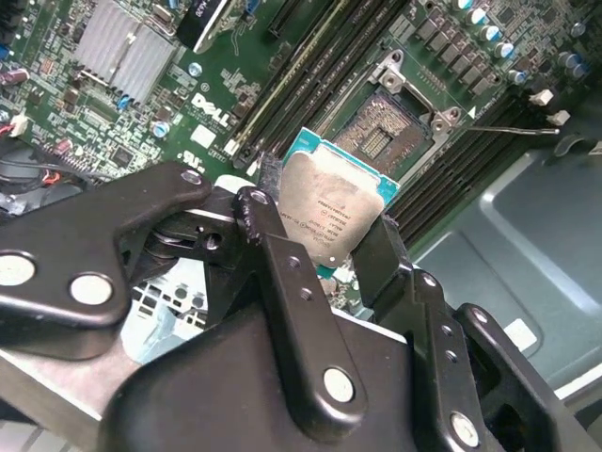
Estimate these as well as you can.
What's the camera's distance to the cpu? Give it in inches. Number only.
5.7
Estimate the camera's range to the surface at <76, 97>. Give it in inches. Number only.
9.1
Give a pixel on the open socket, and its distance along the optical axis in inches.
<396, 133>, 9.9 inches
